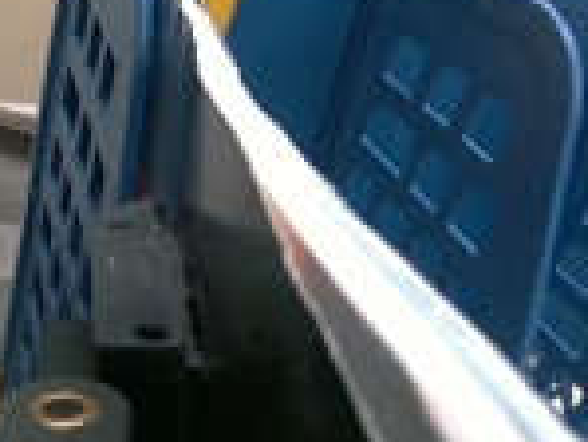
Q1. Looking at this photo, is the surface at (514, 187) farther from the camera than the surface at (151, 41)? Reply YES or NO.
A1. YES

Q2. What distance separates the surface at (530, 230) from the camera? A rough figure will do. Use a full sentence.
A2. The surface at (530, 230) appears at a camera distance of 180 millimeters.

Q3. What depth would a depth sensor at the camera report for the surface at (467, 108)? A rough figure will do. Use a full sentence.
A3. The range from the camera to the surface at (467, 108) is 200 millimeters.

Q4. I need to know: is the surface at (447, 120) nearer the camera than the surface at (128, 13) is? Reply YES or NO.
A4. NO

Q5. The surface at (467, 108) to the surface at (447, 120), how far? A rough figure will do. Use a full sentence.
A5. The 3D distance between the surface at (467, 108) and the surface at (447, 120) comes to 13 millimeters.

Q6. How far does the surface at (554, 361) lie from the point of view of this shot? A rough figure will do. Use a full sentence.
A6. The camera is separated from the surface at (554, 361) by 292 millimeters.

